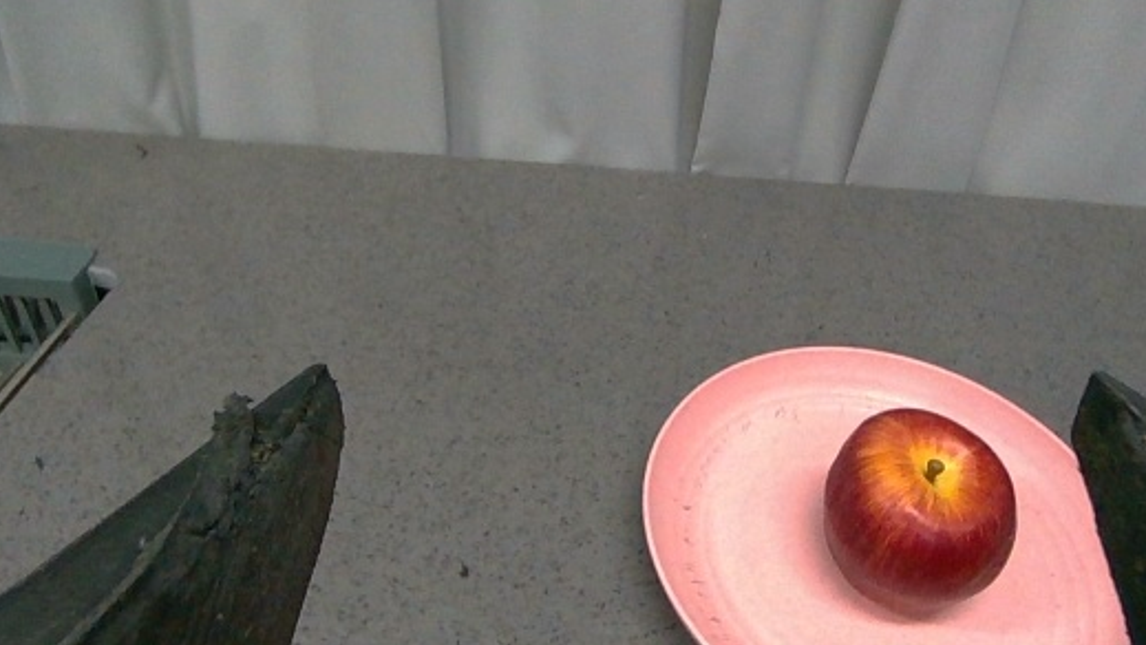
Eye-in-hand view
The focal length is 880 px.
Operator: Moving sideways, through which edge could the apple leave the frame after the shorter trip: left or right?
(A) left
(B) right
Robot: B
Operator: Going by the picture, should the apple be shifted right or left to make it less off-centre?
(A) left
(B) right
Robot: A
